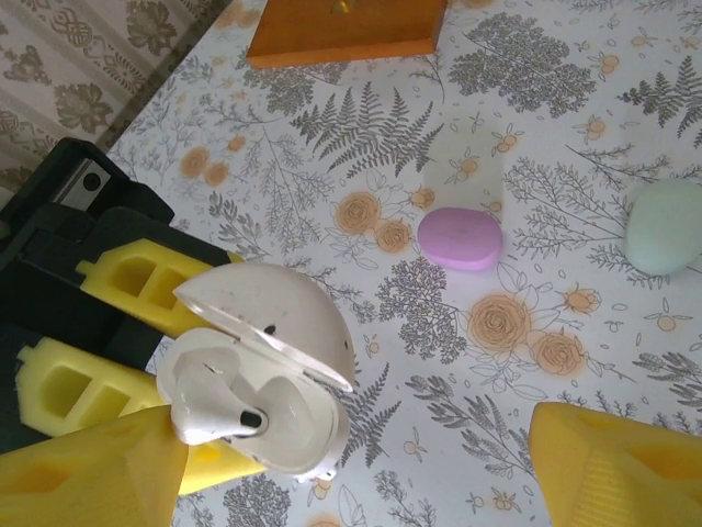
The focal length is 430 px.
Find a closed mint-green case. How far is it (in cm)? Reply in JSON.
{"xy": [666, 226], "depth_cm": 25.4}
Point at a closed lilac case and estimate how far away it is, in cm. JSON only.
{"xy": [461, 238], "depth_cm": 29.8}
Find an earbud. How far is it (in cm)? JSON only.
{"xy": [208, 401], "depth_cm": 9.6}
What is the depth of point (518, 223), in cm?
31.4
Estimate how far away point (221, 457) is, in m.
0.102
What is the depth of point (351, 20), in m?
0.432
